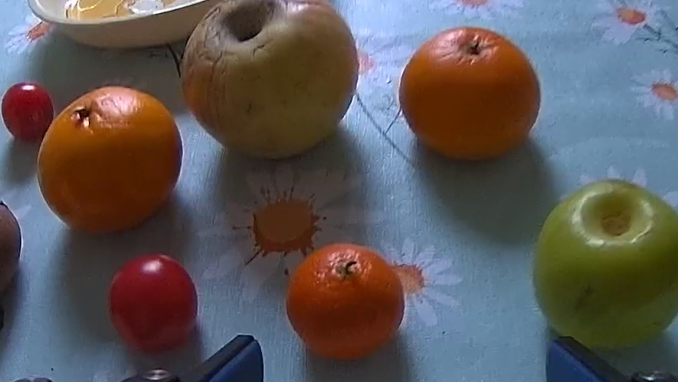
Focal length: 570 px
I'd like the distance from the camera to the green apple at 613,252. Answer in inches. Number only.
6.1
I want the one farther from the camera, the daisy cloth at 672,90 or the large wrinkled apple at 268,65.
daisy cloth
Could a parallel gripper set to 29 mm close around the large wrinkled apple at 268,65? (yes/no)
No
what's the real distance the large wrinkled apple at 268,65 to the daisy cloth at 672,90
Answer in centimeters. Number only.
20.4
